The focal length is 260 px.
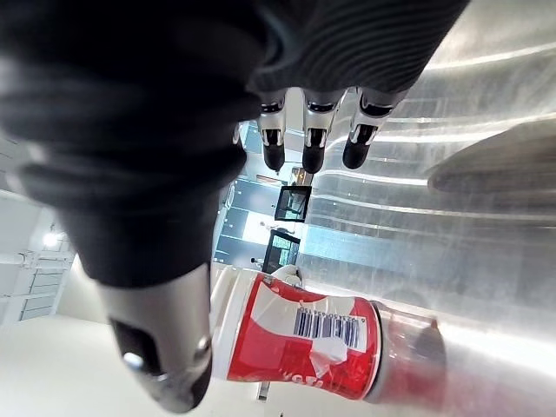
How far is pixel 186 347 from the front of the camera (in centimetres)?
6.7

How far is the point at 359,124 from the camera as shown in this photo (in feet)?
0.408

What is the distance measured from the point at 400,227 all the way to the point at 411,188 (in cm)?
2.4

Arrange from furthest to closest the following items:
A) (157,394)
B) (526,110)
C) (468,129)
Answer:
(468,129) → (526,110) → (157,394)

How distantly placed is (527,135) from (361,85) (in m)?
0.063

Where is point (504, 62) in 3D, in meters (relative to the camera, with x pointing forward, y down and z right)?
(0.107, -0.065, 0.096)

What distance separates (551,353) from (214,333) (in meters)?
0.104

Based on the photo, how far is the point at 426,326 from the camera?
0.352 feet

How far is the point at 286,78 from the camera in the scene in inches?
2.90

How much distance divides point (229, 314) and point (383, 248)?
0.120 metres

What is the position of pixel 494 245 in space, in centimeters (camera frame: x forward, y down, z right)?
(9.5, 1.0, 8.1)

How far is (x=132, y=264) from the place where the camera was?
0.172ft

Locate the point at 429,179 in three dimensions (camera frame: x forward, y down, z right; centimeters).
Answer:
(14.2, -2.1, 8.5)

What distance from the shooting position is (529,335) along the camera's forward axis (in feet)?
0.249

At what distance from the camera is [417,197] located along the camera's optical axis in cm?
15.0

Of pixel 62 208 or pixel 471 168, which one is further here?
pixel 471 168

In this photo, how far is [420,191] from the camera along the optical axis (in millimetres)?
149

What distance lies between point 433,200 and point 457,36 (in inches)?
3.46

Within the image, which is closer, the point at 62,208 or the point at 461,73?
the point at 62,208

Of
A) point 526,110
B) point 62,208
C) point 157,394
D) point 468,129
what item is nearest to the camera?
point 62,208

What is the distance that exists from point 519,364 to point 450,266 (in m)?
0.044

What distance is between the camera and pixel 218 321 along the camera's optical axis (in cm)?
10.2

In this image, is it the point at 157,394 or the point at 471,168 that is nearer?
the point at 157,394
